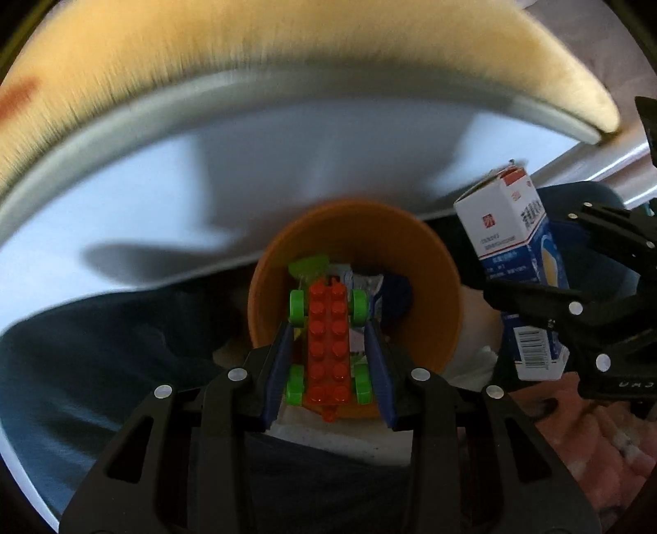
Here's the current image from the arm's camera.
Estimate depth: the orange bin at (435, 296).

That's 312mm.

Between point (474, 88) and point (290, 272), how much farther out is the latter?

I'd say 220mm.

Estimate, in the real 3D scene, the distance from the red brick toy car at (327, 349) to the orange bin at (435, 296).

248mm or so.

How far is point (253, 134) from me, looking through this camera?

About 147mm from the camera.

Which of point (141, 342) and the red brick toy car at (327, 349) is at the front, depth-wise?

I'd say the red brick toy car at (327, 349).

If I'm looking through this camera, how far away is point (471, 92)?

116mm.

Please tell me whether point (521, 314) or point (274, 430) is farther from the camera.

Point (274, 430).

